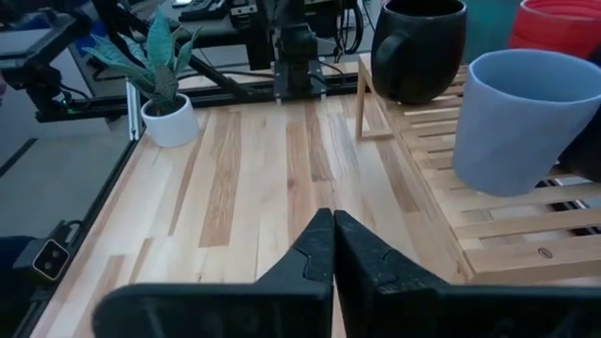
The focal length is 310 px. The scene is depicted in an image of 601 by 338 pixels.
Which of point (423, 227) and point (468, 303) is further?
point (423, 227)

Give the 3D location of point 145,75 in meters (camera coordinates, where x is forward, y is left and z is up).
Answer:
(0.580, 0.303, 0.182)

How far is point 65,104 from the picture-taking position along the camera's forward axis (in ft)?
2.577

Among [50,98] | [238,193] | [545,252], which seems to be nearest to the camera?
[545,252]

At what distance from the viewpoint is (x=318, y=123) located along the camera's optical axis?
0.687m

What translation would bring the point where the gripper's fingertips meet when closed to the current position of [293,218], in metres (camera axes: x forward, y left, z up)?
(0.383, 0.027, -0.057)

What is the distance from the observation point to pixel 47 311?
0.402 meters

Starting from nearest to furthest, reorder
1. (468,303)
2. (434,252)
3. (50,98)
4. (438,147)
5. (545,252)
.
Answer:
(468,303) → (545,252) → (438,147) → (434,252) → (50,98)

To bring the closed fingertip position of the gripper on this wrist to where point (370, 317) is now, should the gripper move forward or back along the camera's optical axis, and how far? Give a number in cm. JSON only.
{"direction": "back", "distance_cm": 4.5}

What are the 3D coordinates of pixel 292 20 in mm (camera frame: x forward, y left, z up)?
(489, 18, 242)

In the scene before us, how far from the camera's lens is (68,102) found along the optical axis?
0.791 meters

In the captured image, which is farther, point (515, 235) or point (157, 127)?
point (157, 127)

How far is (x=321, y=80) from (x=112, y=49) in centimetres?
44.1

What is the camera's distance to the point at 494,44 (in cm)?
42.4

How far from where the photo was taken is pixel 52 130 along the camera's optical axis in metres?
2.279

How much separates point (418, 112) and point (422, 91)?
0.031 m

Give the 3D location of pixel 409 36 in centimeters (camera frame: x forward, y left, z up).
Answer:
(33.0, -11.5, 14.6)

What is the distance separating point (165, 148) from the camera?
2.158ft

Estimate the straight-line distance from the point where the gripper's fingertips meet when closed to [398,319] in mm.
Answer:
59

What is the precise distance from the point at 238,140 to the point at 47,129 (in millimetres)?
2396

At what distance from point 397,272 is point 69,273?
0.540 m

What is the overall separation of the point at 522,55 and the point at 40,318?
0.621m

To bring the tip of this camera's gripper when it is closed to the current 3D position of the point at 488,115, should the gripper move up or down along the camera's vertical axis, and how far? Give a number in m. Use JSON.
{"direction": "up", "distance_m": 0.061}

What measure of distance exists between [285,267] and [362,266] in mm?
17

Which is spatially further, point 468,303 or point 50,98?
point 50,98

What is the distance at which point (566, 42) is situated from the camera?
0.305 meters

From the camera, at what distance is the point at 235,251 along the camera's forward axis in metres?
0.454
